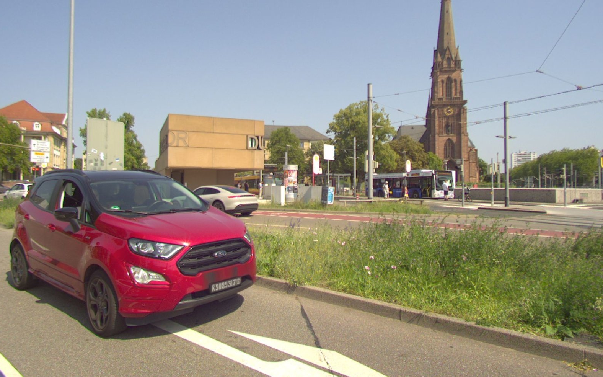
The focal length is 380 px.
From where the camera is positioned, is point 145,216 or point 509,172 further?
point 509,172

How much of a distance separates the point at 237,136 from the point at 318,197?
680 inches

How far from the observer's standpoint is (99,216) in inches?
148

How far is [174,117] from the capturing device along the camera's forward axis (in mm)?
33841

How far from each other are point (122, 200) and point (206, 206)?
1.50m

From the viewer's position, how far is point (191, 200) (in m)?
5.04

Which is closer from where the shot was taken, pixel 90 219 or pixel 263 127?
pixel 90 219

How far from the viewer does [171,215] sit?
13.4 ft

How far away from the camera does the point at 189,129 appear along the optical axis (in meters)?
34.4

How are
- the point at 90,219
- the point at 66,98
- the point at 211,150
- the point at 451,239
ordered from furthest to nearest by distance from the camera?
the point at 211,150 > the point at 66,98 > the point at 451,239 > the point at 90,219

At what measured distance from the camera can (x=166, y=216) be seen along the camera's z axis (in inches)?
158

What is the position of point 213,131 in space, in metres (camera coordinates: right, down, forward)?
(-8.29, -5.17, 35.32)

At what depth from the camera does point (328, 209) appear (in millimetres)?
19342

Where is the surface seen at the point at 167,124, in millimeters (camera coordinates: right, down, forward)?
(-12498, -5748, 34621)

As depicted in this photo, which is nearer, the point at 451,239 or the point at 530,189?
the point at 451,239

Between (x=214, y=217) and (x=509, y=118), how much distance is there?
27.7 meters

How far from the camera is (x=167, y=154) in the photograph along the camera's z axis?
34.2 metres

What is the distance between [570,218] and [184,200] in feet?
66.4

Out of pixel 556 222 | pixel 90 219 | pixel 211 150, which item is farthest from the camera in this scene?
pixel 211 150

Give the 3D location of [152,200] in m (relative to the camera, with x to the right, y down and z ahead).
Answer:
(-2.25, 0.17, 5.65)

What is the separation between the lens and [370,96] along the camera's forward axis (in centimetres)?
2208

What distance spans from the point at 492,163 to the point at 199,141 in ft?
80.6

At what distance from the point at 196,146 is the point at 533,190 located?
108 feet
